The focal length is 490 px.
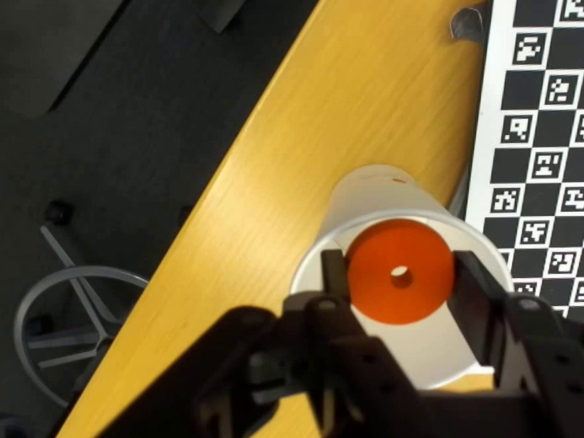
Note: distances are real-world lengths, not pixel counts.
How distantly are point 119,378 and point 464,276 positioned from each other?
0.30m

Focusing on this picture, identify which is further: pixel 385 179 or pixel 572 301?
pixel 572 301

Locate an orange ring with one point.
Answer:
[376, 252]

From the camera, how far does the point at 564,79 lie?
24.2cm

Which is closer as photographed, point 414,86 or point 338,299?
point 338,299

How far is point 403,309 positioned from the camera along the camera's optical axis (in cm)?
16.4

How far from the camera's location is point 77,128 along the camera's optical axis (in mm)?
1336

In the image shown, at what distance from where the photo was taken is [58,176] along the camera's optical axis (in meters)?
1.39

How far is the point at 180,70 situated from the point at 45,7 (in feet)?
3.18

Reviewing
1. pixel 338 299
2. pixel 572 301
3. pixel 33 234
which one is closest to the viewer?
pixel 338 299

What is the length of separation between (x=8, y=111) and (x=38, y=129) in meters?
0.09

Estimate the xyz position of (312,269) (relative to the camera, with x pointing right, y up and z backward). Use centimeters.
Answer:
(0.8, -2.0, -19.7)

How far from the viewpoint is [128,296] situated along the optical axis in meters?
1.44

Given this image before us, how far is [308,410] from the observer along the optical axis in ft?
1.19

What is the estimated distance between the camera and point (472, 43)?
0.838 feet

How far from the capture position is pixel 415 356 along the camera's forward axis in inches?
8.79

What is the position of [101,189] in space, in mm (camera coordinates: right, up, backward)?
(-534, 84, -1399)

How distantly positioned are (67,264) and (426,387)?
1338mm
